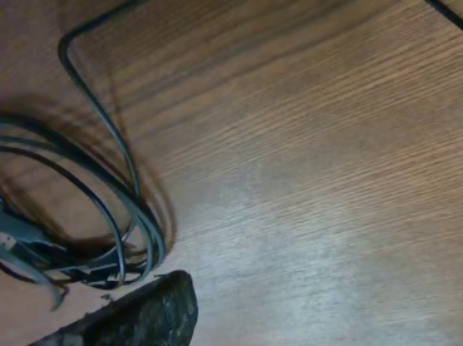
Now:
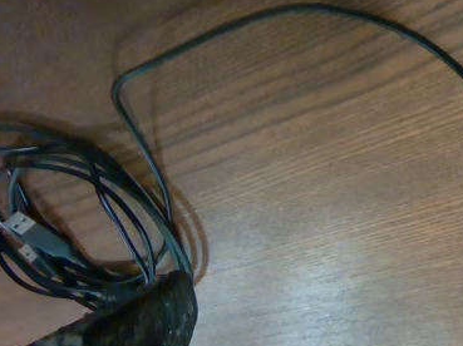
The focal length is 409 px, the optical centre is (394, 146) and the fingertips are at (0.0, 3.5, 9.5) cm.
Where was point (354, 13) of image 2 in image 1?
out of view
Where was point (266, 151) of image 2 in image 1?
[239, 102]
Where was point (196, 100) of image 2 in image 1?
[158, 51]
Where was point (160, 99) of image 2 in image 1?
[118, 52]
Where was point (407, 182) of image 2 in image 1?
[389, 130]
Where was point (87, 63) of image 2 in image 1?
[37, 12]
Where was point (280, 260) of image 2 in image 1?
[262, 218]
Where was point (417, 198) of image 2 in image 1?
[400, 147]
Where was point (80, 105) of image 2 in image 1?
[35, 60]
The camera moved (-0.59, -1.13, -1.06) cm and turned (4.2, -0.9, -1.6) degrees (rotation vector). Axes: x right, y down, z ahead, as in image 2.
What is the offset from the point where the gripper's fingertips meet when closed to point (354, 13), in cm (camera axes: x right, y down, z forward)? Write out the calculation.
In image 1: out of view, so can't triangulate
Depth by eye ≈ 17.5 cm
Right of the camera = (x - centre x) · depth / focal length = (354 - 394) · 17.5 / 409 = -1.7 cm
Down from the camera = (y - centre y) · depth / focal length = (13 - 146) · 17.5 / 409 = -5.7 cm
Offset = (right, down, depth) - fingertips = (-1.7, -5.7, 17.5) - (0.0, 3.5, 9.5) = (-1.7, -9.2, 8.0) cm
Between the fingers? no
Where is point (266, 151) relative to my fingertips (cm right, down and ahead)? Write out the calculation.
In image 1: (239, 102)
Lens distortion: small
With the camera's turn undone = (239, 102) rotated by (-4.2, 0.9, 1.6) degrees = (248, 128)
Disparity in y = 128 - 151 = -23 px
Pixels from centre = 128 - 146 = -18 px
Depth = (focal length · move down - pixels from centre · move ahead) / disparity = (409 · (-1.13) - (-18) · (-1.06)) / (-23) = (-462.17 - 19.08) / (-23) = -481.25 / (-23) = 20.9 cm
Right of the camera = (x - centre x) · depth / focal length = (266 - 394) · 20.9 / 409 = -6.5 cm
Down from the camera = (y - centre y) · depth / focal length = (151 - 146) · 20.9 / 409 = 0.3 cm
Offset = (right, down, depth) - fingertips = (-6.5, 0.3, 20.9) - (0.0, 3.5, 9.5) = (-6.5, -3.2, 11.4) cm
Between the fingers? no
